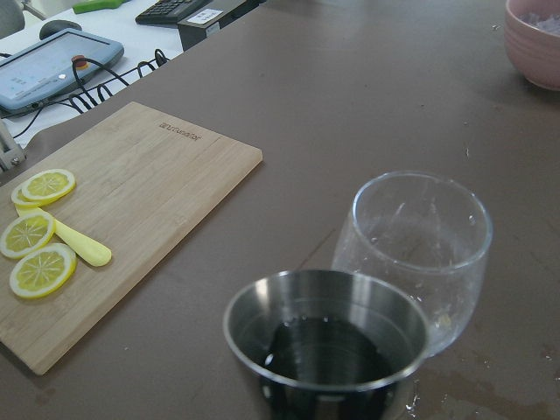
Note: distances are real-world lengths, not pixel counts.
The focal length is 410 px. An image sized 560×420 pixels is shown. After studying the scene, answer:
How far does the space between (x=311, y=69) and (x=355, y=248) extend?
55.0cm

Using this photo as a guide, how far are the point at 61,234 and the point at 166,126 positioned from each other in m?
0.21

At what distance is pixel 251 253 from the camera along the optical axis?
422 mm

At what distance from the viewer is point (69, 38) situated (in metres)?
0.99

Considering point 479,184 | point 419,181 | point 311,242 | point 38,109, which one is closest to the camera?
point 419,181

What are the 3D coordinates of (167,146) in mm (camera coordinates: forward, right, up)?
(527, -146, 85)

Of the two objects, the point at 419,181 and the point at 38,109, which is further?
the point at 38,109

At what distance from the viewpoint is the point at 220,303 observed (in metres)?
0.38

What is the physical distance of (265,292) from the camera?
0.705 feet

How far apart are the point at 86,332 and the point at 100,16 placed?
1096mm

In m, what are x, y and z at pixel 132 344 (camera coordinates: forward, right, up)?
(0.361, -0.131, -0.117)

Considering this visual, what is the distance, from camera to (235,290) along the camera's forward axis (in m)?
0.39

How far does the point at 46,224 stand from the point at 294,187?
0.27m

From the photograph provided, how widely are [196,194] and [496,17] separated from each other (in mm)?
699

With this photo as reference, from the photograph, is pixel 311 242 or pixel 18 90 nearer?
pixel 311 242

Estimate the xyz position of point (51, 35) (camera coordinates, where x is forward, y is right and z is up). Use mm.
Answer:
(1037, -587, 453)

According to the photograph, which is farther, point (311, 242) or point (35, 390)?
point (311, 242)

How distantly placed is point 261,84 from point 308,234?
0.32m

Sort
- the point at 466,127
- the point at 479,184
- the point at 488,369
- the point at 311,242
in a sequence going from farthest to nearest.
the point at 466,127 > the point at 479,184 > the point at 311,242 > the point at 488,369

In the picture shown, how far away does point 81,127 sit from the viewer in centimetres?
58.6

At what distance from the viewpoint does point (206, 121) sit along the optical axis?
590mm

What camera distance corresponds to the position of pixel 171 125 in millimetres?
559

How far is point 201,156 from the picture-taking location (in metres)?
0.51
